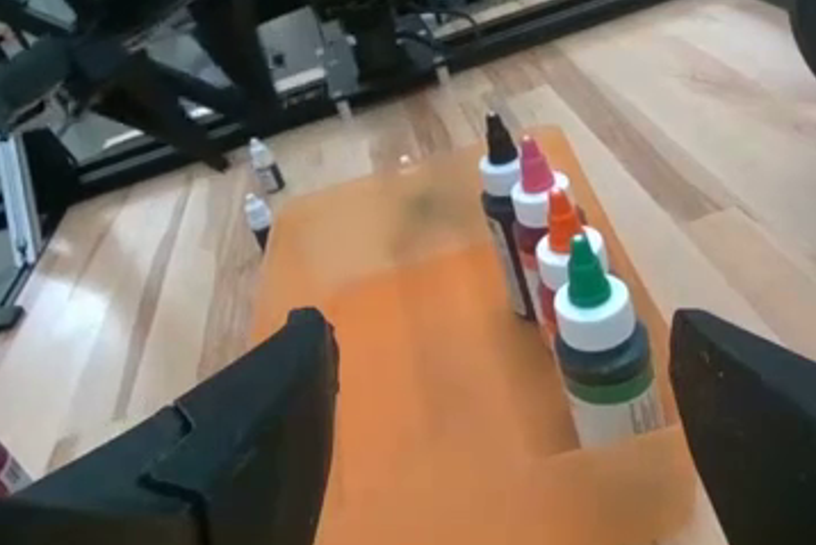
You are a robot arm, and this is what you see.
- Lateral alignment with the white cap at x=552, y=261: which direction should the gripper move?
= right
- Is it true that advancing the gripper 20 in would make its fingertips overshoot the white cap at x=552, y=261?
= yep
